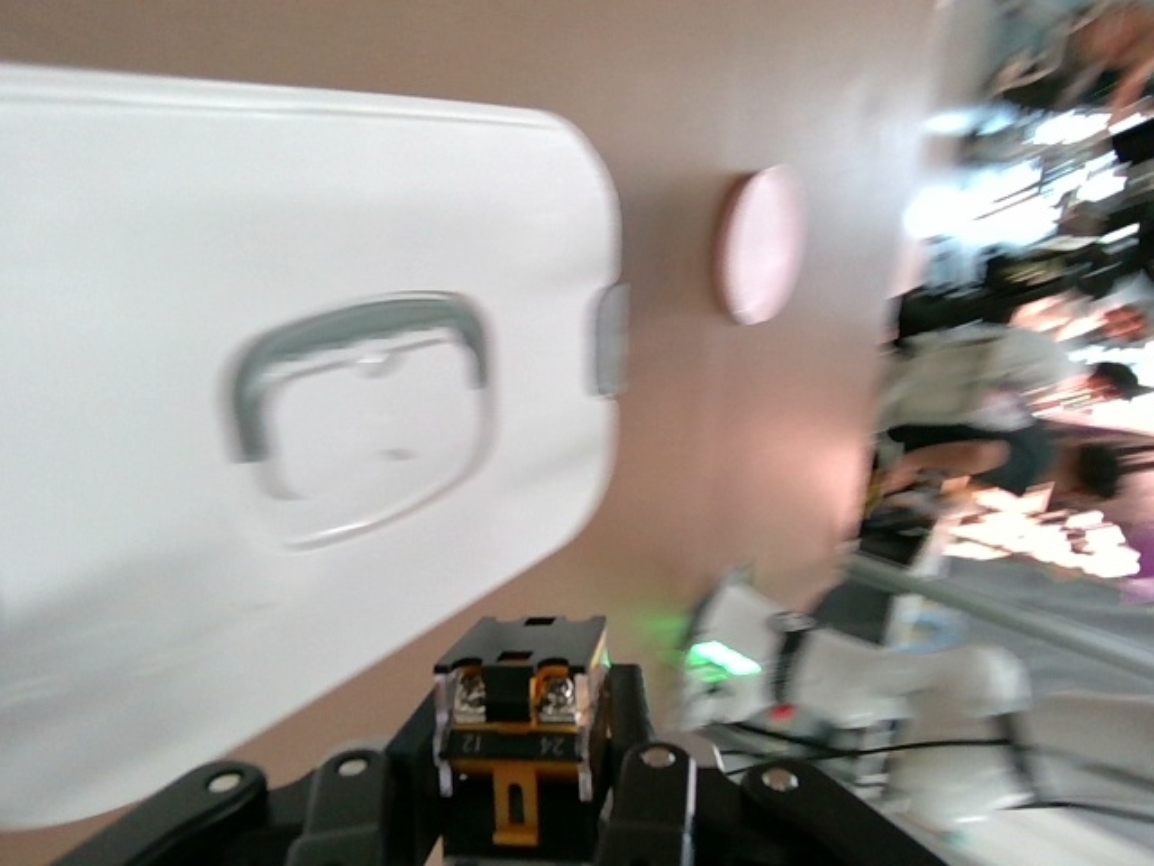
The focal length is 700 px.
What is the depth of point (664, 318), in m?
0.731
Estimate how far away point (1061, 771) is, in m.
0.738
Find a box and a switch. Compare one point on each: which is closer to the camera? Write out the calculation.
Box: at (215, 219), depth ≈ 22.5 cm
Switch: at (523, 697), depth ≈ 12.1 cm
Depths: 12.1 < 22.5
Answer: switch
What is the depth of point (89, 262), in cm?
20.1
